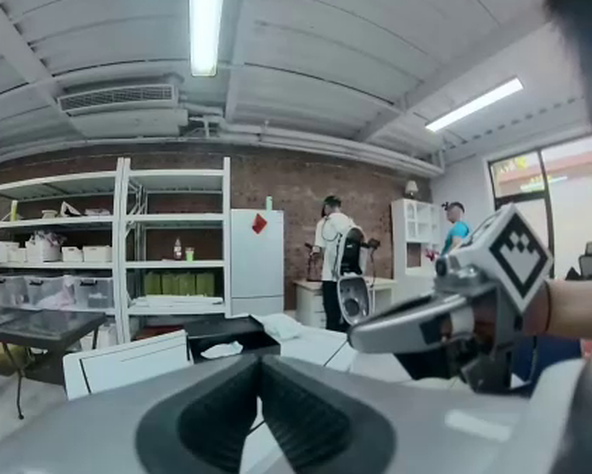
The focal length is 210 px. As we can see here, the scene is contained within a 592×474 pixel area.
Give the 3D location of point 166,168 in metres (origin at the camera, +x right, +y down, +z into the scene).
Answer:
(-1.604, -0.901, 2.304)

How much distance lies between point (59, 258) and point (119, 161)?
1274 mm

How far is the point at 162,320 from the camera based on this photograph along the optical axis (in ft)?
6.65

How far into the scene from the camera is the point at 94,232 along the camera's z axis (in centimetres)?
182.8

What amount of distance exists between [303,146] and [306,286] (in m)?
1.83

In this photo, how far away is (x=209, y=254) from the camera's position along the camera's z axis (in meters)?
2.40

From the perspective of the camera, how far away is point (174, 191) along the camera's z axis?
7.445 feet

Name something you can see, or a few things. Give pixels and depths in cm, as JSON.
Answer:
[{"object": "brick wall", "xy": [306, 181], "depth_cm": 301.9}, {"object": "white cabinet", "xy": [258, 261], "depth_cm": 200.6}]

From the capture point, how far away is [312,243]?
2957mm

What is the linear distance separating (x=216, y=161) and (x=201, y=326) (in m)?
2.46

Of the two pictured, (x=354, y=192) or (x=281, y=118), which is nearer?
(x=281, y=118)

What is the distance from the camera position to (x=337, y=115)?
2.81 meters

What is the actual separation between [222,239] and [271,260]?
0.80 m

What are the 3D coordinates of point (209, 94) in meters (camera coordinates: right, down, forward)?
(-0.933, -1.694, 2.095)

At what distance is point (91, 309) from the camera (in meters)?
1.30

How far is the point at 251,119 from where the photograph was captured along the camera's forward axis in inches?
107.37

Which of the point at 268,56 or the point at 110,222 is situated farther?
the point at 268,56

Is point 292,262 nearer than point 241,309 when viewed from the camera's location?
No
